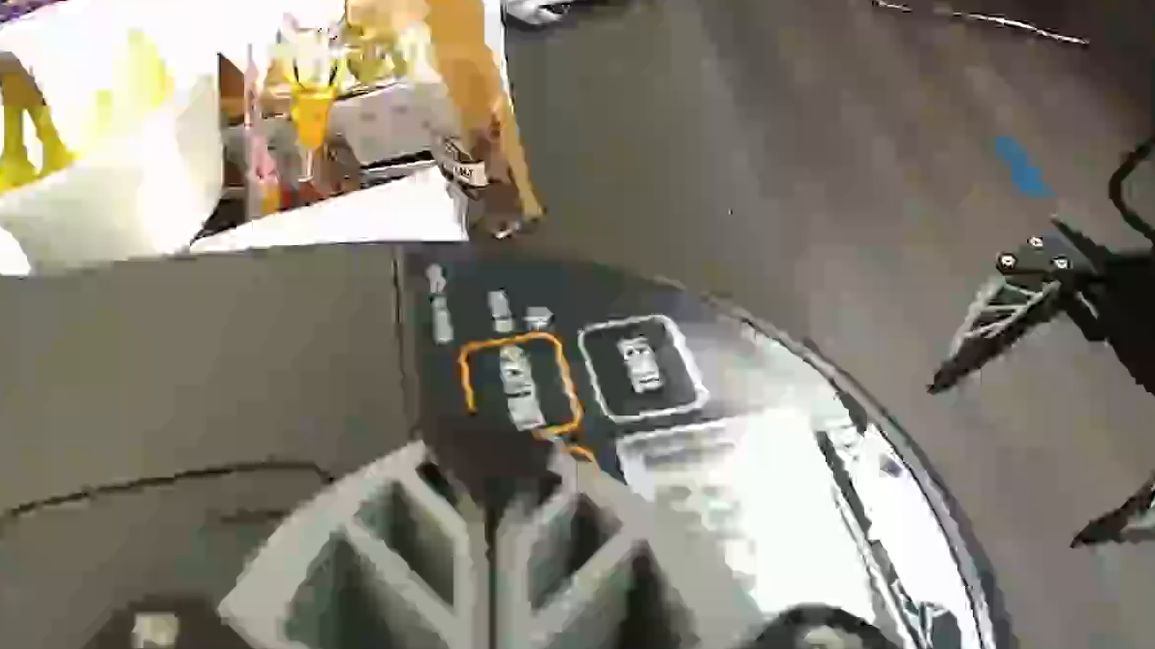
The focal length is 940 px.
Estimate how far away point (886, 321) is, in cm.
169.2
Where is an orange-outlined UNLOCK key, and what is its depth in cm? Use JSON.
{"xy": [521, 375], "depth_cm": 15.9}
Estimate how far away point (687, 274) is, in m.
0.597
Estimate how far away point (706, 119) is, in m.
0.720
